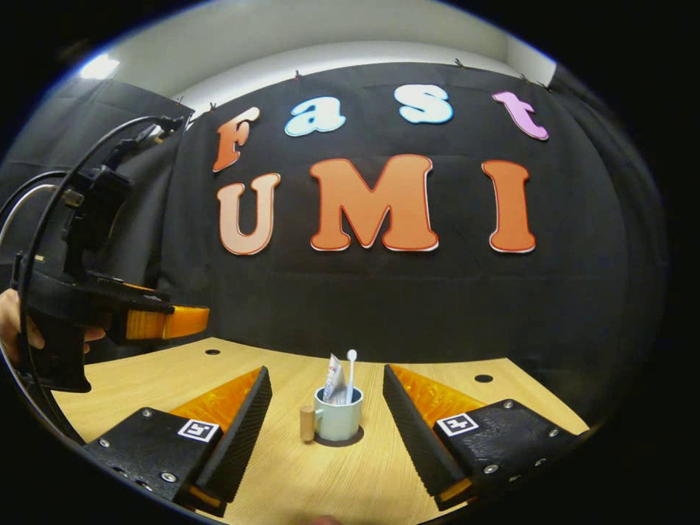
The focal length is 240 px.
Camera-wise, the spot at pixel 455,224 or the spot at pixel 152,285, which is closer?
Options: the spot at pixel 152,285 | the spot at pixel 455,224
the spot at pixel 455,224

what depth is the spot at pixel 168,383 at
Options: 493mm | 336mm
336mm

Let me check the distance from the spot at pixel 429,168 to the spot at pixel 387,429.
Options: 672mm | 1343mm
672mm

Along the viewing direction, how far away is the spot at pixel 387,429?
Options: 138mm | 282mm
282mm

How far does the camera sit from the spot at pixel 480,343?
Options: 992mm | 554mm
554mm

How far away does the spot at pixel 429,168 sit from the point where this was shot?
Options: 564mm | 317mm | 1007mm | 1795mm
564mm

